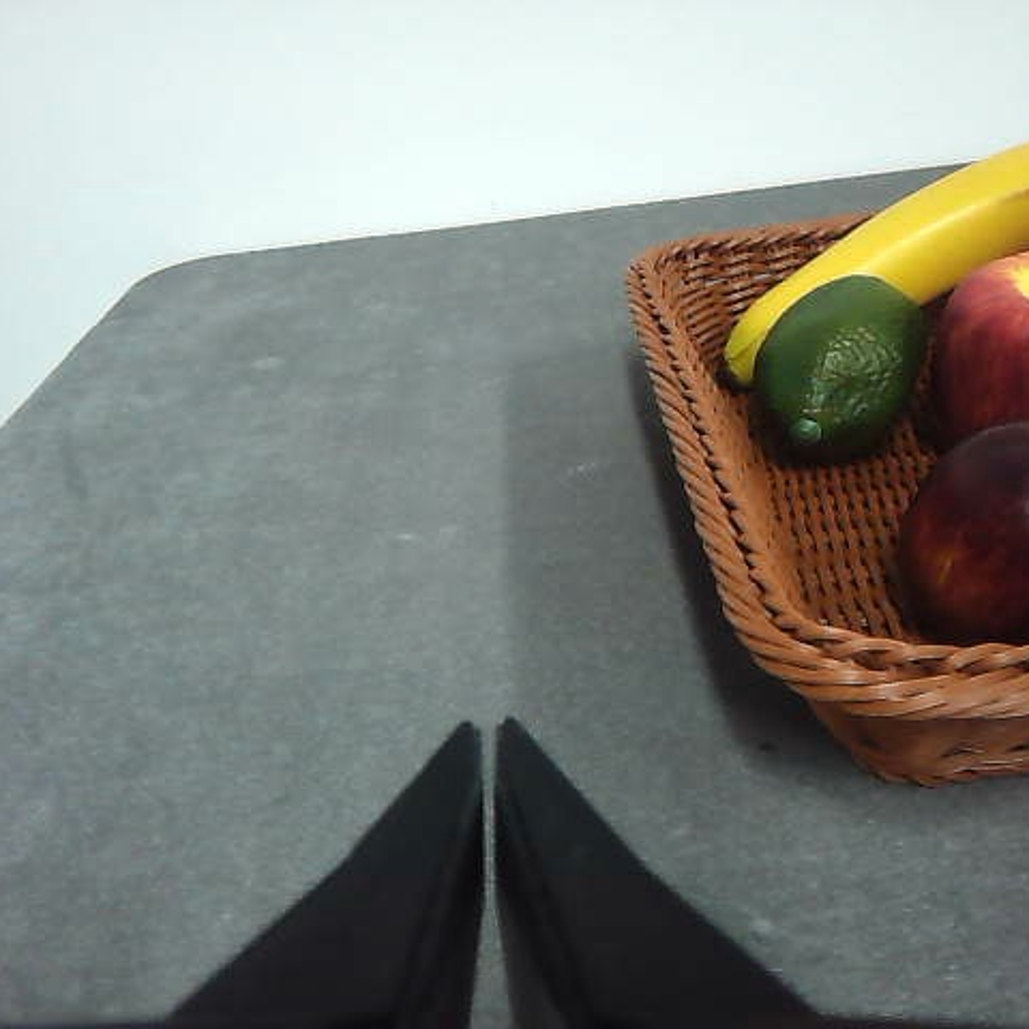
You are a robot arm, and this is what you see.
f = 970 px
- the green fruit seen at <839, 363> - width: 52 mm
- the green fruit seen at <839, 363> z-depth: 332 mm
